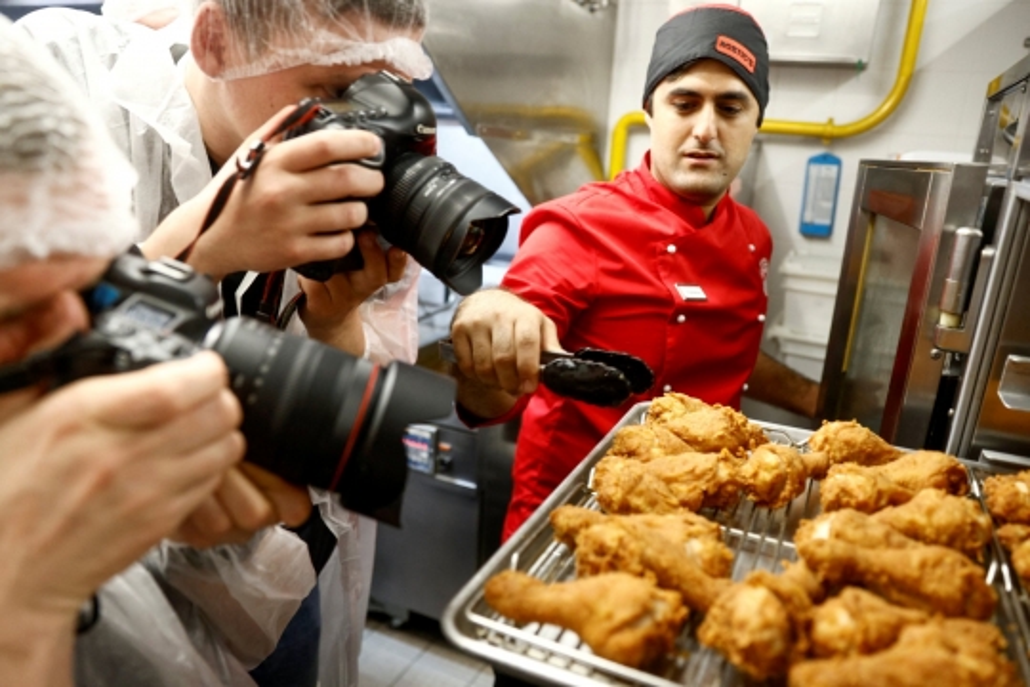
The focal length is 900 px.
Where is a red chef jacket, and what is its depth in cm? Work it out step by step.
Pixel: (634, 306)
Endpoints: (504, 535), (725, 199)
Size in pixels = √((725 - 504)² + (535 - 199)²) = 402 px
Physical size ≈ 57.1 cm
Depth = focal length · physical size / size in pixels = 900 · 57.1 / 402 = 127.8 cm
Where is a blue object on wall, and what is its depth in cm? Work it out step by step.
Pixel: (821, 195)
Endpoints: (815, 235), (826, 153)
Size in pixels = √((826 - 815)² + (235 - 153)²) = 83 px
Physical size ≈ 15.9 cm
Depth = focal length · physical size / size in pixels = 900 · 15.9 / 83 = 172.4 cm
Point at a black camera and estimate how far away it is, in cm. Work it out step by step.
Pixel: (267, 382)
Endpoints: (84, 294), (405, 455)
Size in pixels = √((405 - 84)² + (455 - 294)²) = 359 px
Physical size ≈ 22.7 cm
Depth = focal length · physical size / size in pixels = 900 · 22.7 / 359 = 56.9 cm
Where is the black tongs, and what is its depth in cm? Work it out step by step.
Pixel: (588, 374)
Endpoints: (441, 353), (653, 382)
Size in pixels = √((653 - 441)² + (382 - 353)²) = 214 px
Physical size ≈ 19.4 cm
Depth = focal length · physical size / size in pixels = 900 · 19.4 / 214 = 81.6 cm
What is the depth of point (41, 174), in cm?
48.8
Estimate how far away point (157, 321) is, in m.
0.544
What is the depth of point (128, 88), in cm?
91.6
